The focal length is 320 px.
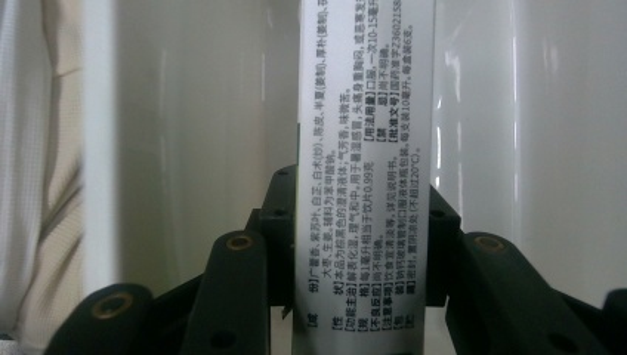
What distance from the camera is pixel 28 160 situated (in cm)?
21.2

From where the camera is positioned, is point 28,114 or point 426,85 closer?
point 426,85

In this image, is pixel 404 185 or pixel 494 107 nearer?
pixel 404 185

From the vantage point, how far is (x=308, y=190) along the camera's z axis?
0.07m

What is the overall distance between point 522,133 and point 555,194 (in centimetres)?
4.3

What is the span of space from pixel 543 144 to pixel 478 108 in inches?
1.80

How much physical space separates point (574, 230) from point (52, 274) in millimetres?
353

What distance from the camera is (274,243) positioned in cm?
7.9

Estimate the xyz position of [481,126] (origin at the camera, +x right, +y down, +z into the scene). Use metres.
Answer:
(0.112, -0.034, 0.212)

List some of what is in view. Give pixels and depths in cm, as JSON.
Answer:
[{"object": "narrow white box", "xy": [361, 148], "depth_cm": 6.9}]

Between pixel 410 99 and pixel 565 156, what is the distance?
0.19 m

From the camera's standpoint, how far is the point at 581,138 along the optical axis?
196 millimetres

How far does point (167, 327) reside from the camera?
65 mm

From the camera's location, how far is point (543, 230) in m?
0.20

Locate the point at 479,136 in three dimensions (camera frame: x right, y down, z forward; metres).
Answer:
(0.111, -0.027, 0.212)

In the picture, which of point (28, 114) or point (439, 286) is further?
point (28, 114)

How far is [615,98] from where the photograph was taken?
190 millimetres

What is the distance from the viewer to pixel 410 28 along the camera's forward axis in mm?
68
